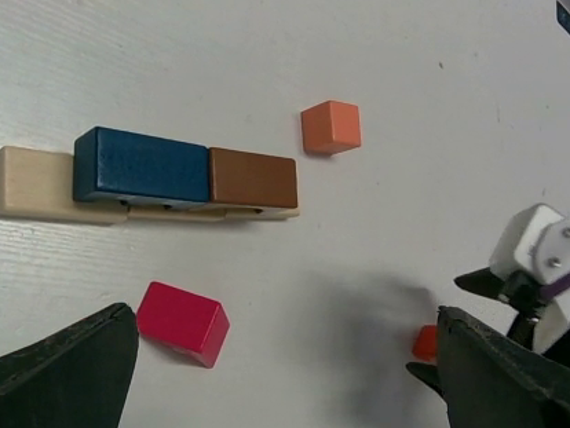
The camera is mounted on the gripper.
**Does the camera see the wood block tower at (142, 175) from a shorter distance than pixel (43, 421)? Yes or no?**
No.

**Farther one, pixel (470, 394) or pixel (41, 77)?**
pixel (41, 77)

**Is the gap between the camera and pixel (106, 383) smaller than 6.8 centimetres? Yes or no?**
No.

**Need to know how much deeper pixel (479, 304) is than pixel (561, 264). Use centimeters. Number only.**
25.3

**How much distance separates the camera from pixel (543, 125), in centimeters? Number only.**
67.1

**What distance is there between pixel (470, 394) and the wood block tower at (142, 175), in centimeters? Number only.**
18.8

